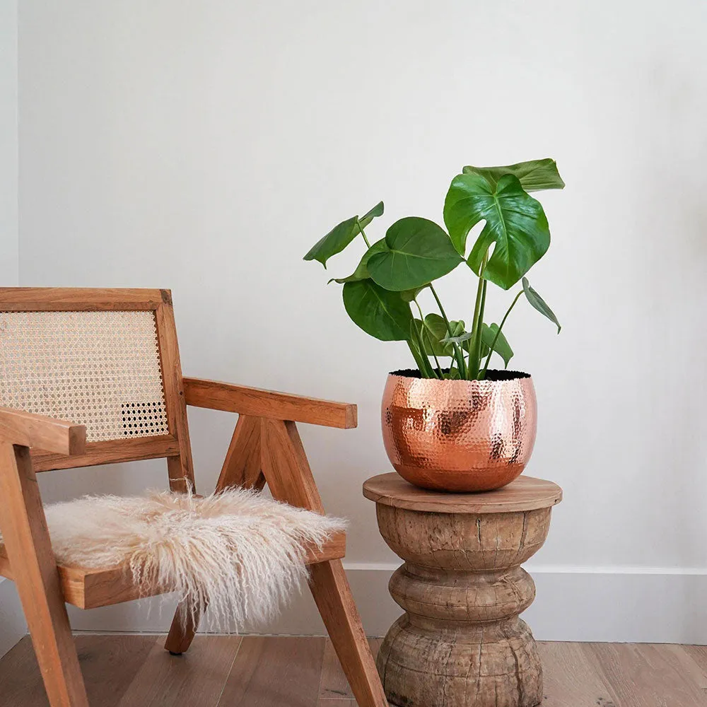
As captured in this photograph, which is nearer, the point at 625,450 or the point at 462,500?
the point at 462,500

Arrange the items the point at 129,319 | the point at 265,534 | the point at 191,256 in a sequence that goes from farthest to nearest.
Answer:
the point at 191,256, the point at 129,319, the point at 265,534

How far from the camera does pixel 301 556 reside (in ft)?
4.22

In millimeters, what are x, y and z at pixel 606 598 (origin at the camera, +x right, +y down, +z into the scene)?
(630, 609, 1961)

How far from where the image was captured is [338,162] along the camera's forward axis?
1974 millimetres

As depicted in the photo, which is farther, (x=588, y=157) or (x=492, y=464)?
(x=588, y=157)

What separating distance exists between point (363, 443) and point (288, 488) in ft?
1.76

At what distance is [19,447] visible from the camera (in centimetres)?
113

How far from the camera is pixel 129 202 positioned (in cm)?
199

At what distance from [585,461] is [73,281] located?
1369 millimetres

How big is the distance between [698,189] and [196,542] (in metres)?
1.48

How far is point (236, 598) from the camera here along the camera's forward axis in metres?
1.22

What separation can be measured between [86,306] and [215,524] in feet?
2.06

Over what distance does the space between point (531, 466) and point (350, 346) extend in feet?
1.80

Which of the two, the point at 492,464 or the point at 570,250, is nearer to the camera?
the point at 492,464

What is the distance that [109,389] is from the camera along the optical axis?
1631 mm

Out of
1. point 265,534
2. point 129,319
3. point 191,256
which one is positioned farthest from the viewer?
point 191,256

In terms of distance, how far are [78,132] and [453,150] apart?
94 centimetres

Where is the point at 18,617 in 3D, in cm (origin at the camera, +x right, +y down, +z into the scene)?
(-81, 64, 190)

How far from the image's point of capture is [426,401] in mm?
1484

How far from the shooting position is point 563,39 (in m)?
1.94

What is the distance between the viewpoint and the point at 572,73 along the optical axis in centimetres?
194

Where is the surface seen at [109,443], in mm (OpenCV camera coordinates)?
(-490, 181, 1587)
